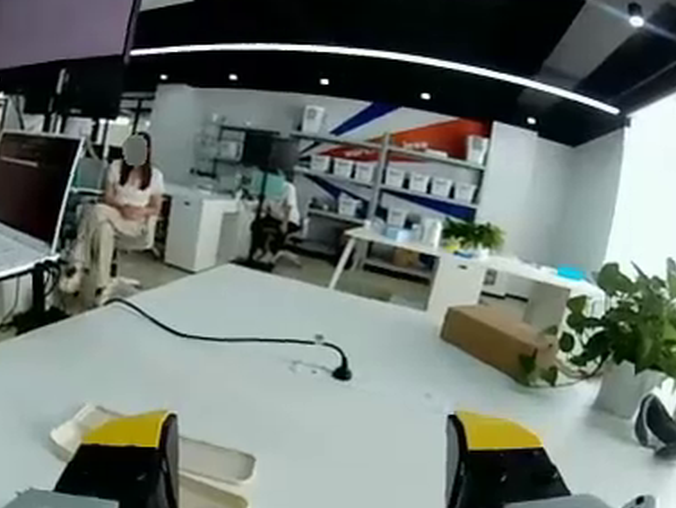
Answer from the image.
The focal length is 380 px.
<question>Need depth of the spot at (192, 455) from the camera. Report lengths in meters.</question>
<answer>0.4 meters</answer>
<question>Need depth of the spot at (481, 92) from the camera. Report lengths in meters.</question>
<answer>5.2 meters</answer>
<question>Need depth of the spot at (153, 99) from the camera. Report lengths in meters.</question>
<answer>5.7 meters</answer>
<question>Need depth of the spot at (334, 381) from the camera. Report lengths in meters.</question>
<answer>0.7 meters</answer>
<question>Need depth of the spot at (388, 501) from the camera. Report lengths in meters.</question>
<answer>0.4 meters</answer>
